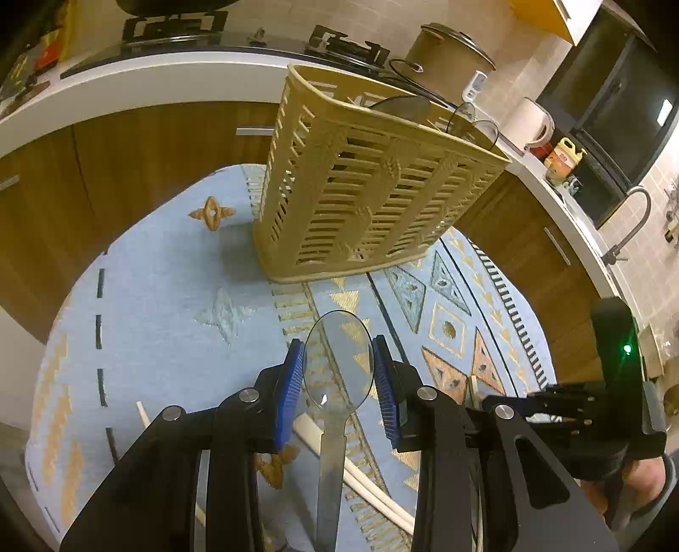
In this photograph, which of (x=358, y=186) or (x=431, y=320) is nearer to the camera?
(x=358, y=186)

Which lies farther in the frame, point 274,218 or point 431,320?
point 431,320

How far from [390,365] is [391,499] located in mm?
134

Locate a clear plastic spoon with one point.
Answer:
(337, 361)

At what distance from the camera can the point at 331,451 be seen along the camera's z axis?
10.8 cm

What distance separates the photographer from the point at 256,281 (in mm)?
197

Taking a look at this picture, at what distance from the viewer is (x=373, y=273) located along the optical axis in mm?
244

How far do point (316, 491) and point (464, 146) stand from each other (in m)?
0.237

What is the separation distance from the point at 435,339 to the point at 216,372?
187 millimetres

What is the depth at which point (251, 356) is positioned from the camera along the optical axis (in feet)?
0.544

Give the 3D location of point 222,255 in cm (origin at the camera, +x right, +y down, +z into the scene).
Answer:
(-9.5, -2.1, 19.8)

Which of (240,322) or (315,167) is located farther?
(240,322)

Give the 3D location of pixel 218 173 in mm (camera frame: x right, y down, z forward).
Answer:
(-139, -125, 261)

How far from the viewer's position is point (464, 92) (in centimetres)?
57.0

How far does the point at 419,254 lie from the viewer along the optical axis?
0.276 meters

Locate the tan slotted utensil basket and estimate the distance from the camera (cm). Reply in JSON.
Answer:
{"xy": [374, 187], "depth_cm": 14.3}

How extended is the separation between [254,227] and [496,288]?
311 mm

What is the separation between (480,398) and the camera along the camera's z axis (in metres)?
0.211

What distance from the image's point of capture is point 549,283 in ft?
2.093
